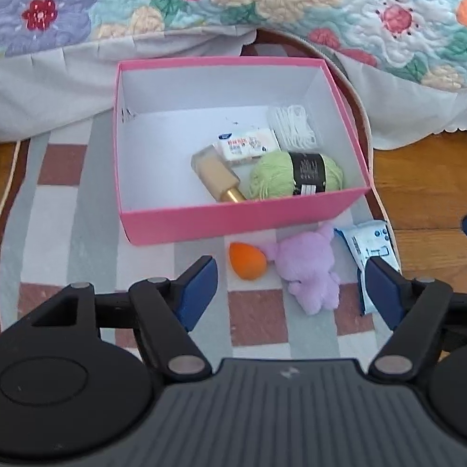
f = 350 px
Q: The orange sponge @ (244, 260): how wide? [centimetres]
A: Looks like 4.5 cm.
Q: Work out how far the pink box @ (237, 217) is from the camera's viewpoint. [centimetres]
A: 39.1 cm, roughly.
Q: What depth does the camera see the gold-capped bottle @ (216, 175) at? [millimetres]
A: Estimated at 446 mm.
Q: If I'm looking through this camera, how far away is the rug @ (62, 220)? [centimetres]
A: Around 38.8 cm.
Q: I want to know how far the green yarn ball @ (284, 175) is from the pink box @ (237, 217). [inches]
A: It's about 3.2 in.
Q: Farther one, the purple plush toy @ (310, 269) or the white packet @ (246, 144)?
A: The white packet.
